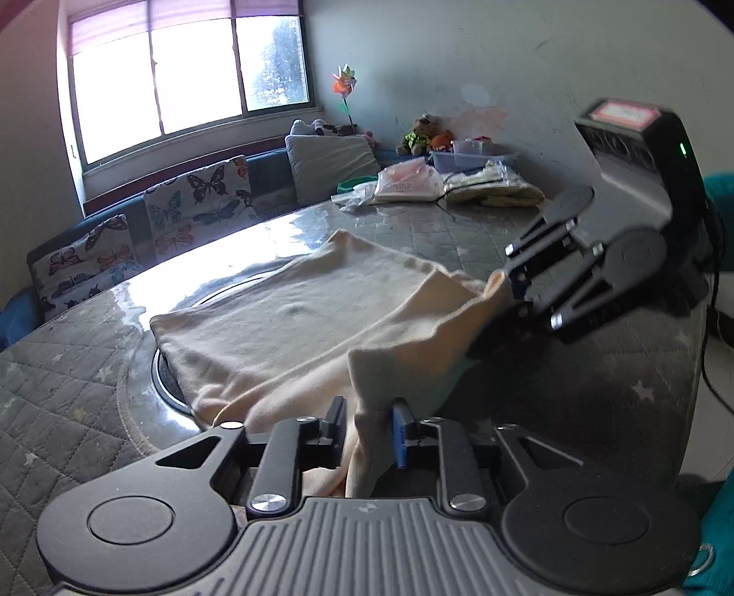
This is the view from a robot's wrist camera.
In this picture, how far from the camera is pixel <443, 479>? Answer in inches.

About 2.8in

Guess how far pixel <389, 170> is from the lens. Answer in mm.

About 644mm

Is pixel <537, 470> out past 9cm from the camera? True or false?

False

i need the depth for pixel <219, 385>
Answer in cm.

About 25.6cm

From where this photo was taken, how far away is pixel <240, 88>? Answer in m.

About 2.192m

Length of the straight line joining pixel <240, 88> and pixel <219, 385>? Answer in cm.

About 292.4cm

